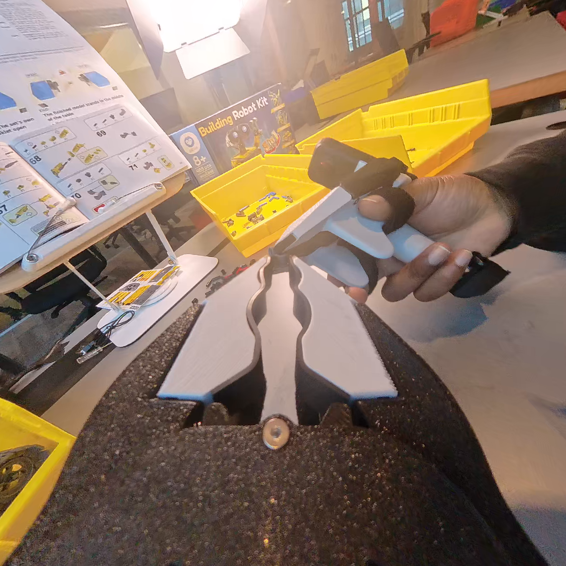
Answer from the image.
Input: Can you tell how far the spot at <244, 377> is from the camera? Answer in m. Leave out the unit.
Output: 0.068
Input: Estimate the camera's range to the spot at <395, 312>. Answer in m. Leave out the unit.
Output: 0.246
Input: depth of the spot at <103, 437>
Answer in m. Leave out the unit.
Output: 0.054
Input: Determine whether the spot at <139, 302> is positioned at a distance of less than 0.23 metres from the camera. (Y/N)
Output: N.
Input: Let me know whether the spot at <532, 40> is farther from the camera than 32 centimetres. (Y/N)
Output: Y.
